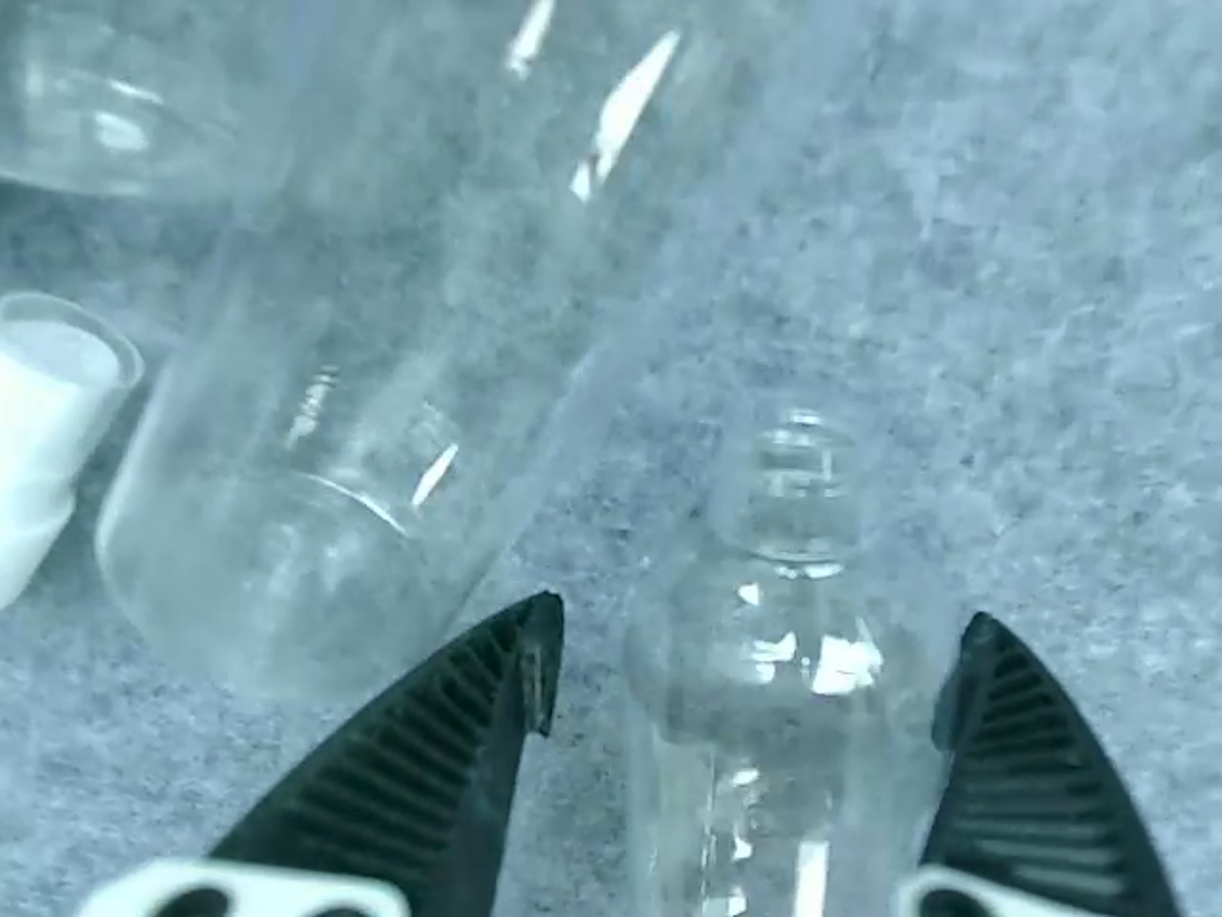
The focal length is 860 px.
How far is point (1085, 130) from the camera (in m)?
0.099
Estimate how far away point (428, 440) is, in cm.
11.9
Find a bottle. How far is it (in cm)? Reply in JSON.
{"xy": [426, 325], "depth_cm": 11.2}
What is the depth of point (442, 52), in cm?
9.9
